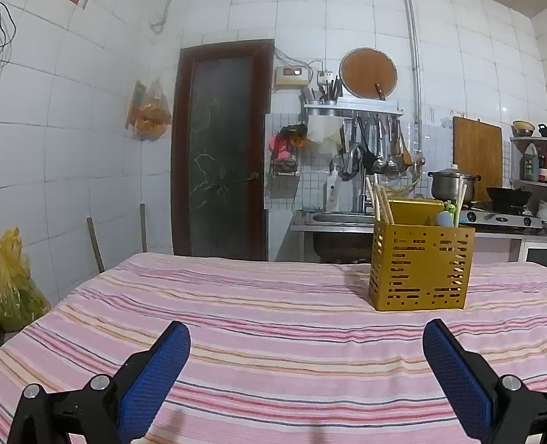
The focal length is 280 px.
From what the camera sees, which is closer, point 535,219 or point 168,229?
point 535,219

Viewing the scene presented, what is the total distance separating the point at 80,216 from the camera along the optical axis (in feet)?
3.969

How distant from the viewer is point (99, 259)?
1320 millimetres

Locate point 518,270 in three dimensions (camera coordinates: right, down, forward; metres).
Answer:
(0.561, 0.101, 0.467)

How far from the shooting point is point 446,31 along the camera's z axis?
4.681ft

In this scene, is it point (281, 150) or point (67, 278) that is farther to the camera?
point (281, 150)

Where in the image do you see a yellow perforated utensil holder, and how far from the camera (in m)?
(421, 267), 0.364 m

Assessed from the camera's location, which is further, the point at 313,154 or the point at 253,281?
the point at 313,154

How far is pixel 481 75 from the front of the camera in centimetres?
143.9

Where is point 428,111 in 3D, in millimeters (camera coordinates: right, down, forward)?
(973, -738, 1538)

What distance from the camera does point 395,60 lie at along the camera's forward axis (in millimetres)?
1520

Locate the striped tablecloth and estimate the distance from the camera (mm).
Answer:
(287,365), 259 mm

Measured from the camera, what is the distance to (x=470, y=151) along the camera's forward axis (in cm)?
151.4

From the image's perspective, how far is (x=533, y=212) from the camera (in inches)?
56.63

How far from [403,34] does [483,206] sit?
1269mm

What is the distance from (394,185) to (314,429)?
5.360 feet

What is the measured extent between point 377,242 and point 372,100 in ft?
4.746

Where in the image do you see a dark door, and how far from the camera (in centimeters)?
(220, 149), 175.0 centimeters

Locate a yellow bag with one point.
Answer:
(13, 283)

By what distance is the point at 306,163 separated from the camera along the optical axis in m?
1.674

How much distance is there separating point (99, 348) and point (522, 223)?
173.3 cm
